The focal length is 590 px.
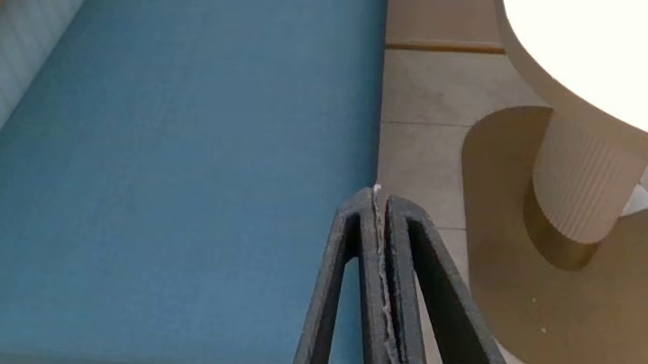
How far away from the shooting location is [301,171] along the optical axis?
2.213 feet

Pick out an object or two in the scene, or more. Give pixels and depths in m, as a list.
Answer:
- blue bench seat (177, 156): 0.703 m

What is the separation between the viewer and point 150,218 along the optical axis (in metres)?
0.64

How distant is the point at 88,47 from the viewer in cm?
86.9

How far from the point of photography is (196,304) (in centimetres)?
56.1

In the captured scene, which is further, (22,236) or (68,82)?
(68,82)

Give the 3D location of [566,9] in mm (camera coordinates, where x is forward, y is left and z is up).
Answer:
(435, -175, 124)

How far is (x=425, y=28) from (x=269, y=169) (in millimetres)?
1066

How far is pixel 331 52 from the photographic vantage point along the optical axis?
0.83 meters

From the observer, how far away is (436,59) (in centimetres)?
161.6

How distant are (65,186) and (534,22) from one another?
1.731ft

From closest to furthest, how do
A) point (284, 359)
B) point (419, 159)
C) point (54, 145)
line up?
1. point (284, 359)
2. point (54, 145)
3. point (419, 159)

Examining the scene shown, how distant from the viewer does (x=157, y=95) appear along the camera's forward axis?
0.78 metres

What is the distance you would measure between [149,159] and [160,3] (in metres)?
0.35

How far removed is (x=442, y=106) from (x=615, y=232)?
1.672ft

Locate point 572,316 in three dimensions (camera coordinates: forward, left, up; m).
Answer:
(1.060, -0.460, -0.250)

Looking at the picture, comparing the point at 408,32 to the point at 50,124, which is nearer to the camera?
the point at 50,124

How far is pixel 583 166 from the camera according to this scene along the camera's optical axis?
0.97m
